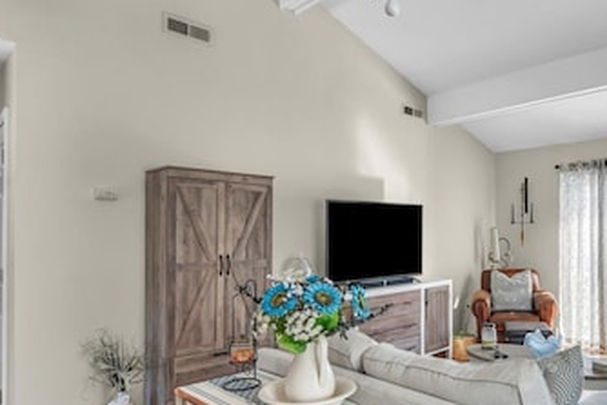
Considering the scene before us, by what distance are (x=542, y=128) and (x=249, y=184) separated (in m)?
3.60

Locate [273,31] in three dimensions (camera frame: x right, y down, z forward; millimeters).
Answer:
(-198, -1435, 4417)

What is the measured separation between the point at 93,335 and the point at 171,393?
64 centimetres

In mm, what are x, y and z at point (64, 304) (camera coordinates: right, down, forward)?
(-1431, 648, 3478)

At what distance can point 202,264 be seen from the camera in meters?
3.60

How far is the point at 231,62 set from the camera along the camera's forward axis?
418 centimetres

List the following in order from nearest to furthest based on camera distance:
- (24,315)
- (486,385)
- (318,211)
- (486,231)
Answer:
(486,385)
(24,315)
(318,211)
(486,231)

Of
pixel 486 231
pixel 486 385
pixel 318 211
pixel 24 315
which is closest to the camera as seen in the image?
pixel 486 385

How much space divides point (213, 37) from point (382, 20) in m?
1.57

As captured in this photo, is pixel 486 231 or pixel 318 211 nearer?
pixel 318 211

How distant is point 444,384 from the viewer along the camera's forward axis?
172 cm

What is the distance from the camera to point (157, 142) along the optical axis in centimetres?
383

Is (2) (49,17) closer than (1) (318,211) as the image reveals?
Yes

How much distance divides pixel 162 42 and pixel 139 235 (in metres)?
1.37

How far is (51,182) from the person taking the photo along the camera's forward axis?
3482 mm

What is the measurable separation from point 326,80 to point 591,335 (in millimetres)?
4096

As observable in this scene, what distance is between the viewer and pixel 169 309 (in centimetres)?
345

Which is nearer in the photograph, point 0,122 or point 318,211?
point 0,122

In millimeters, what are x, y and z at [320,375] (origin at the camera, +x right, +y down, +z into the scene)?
(78, 640, 1838)

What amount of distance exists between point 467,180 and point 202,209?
3.71 m

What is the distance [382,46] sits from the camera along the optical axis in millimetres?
5022

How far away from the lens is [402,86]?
5432 millimetres

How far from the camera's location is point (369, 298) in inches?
176
